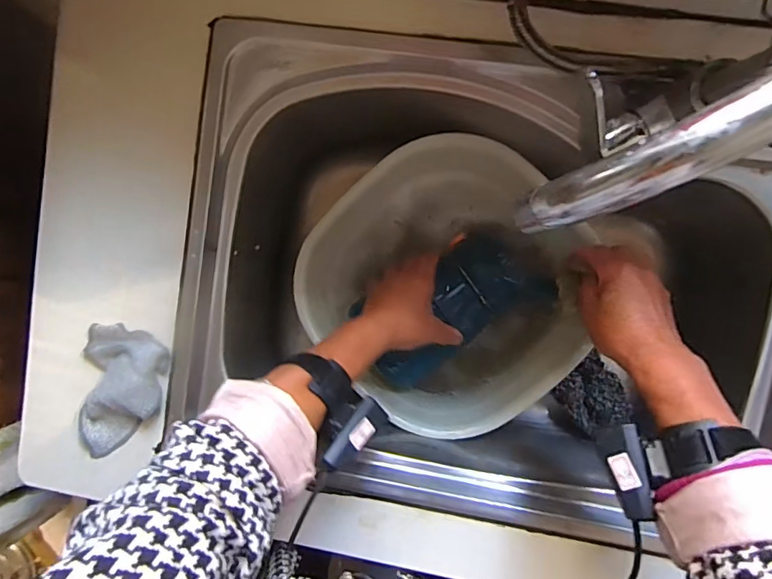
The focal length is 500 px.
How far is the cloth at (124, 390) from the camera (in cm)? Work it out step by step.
Opposite edges: (115, 323), (107, 456)
True size ~ 13.3 cm
Apparent size = sqrt((115 - 107)**2 + (456 - 323)**2) = 133 px
Distance from the camera = focal length * true size / apparent size = 500 * 13.3 / 133 = 50.0 cm
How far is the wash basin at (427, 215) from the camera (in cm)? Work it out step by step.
Opposite edges: (357, 181), (549, 391)
True size ~ 32.7 cm
Apparent size = sqrt((549 - 357)**2 + (391 - 181)**2) = 285 px
Distance from the camera = focal length * true size / apparent size = 500 * 32.7 / 285 = 57.4 cm
